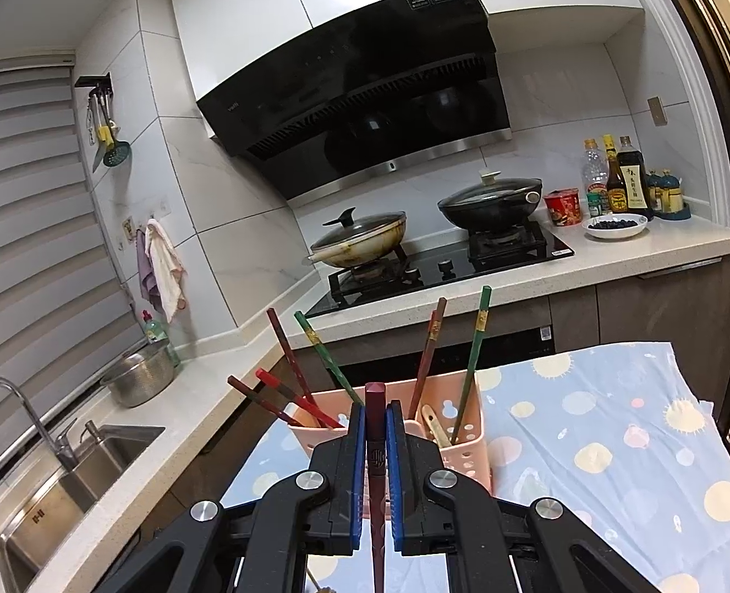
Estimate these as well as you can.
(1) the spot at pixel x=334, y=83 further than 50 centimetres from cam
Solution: yes
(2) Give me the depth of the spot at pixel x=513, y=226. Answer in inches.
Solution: It's 35.0 inches away.
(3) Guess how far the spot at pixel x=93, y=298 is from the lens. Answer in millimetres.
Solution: 910 millimetres.
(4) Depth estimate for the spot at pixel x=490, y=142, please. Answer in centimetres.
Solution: 105.3 centimetres.
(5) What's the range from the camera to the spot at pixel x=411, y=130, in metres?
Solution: Looks like 1.061 metres.
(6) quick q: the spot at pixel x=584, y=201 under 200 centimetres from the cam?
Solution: yes
